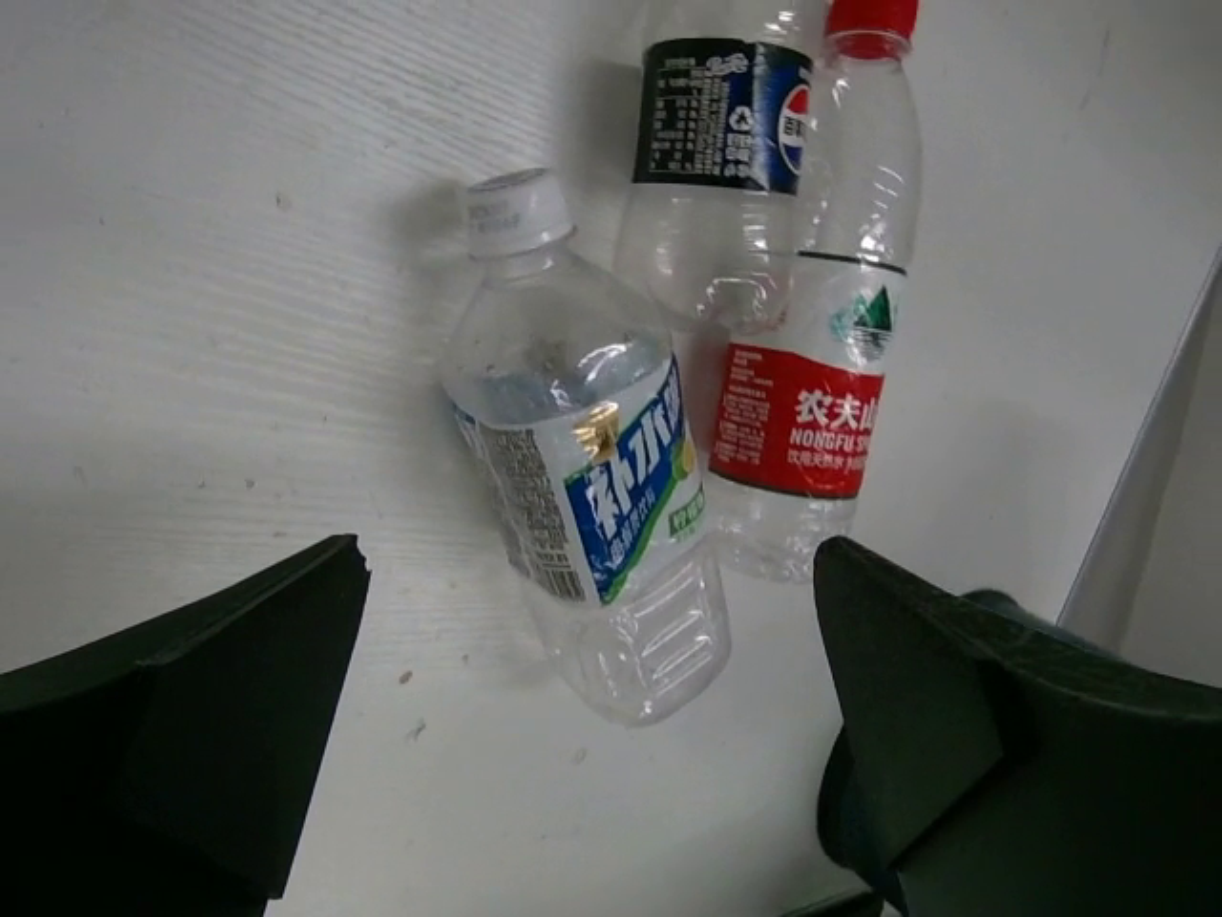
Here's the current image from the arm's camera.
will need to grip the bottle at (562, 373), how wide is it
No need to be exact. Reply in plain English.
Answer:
The width across the bottle at (562, 373) works out to 6 centimeters.
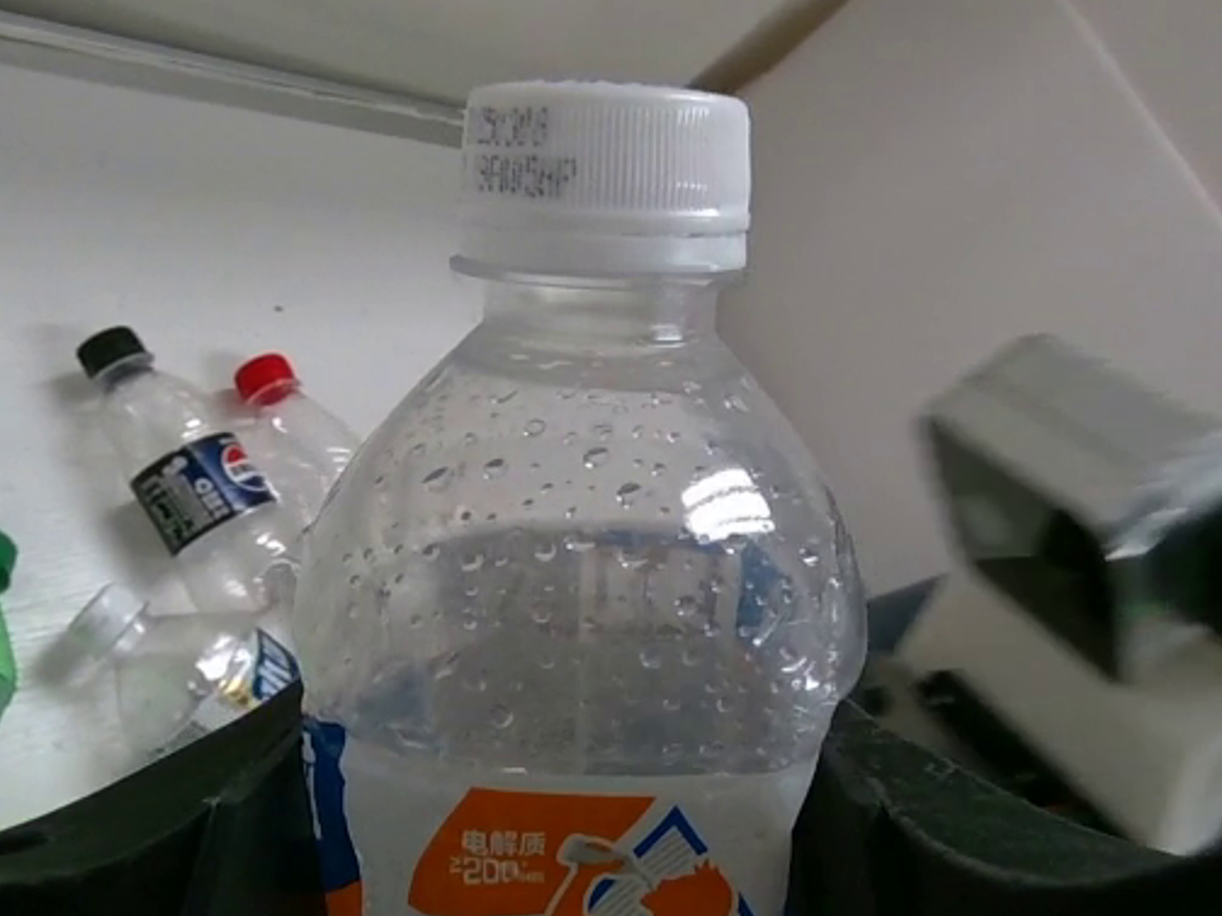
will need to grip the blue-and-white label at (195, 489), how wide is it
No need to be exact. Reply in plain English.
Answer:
The width across the blue-and-white label at (195, 489) works out to 5 centimeters.
